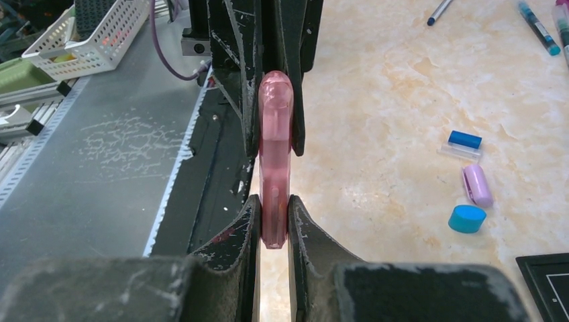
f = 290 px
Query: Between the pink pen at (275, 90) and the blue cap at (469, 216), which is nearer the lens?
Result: the pink pen
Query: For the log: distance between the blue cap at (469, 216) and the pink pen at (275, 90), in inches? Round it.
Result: 10 in
